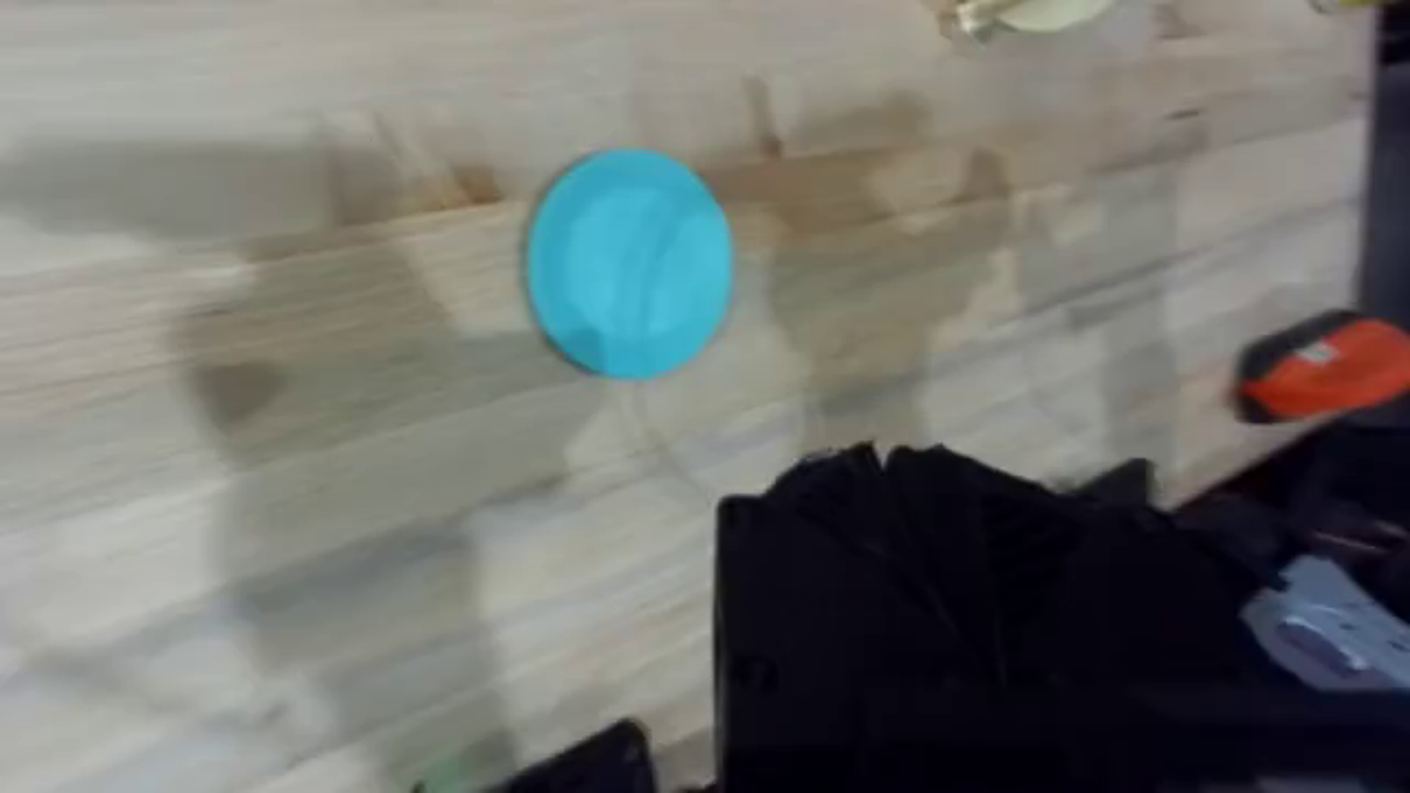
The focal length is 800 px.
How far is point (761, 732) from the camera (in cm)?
12.0
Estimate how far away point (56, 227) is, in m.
0.29
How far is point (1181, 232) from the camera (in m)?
0.67
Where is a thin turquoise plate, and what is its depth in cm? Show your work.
Pixel: (628, 239)
Edge pixels: (630, 150), (630, 377)
Apparent size = 377 - 150 = 227 px
Physical size ≈ 11.4 cm
Distance = focal length · physical size / apparent size = 800 · 11.4 / 227 = 40.2 cm
